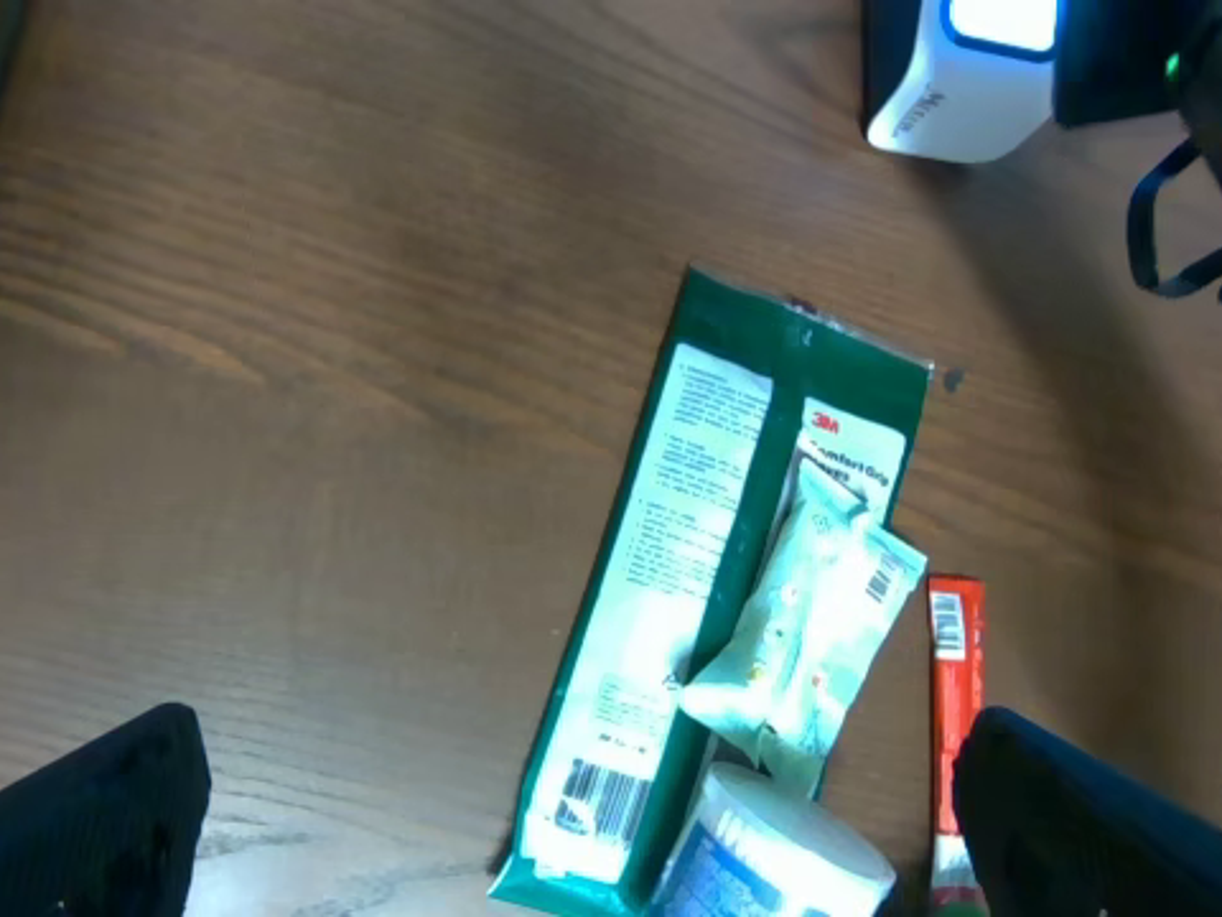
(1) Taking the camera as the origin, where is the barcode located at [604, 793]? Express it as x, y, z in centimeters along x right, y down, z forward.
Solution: (1.4, 14.5, 35.9)
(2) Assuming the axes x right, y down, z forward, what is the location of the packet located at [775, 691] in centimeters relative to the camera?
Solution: (8.6, 9.8, 35.3)
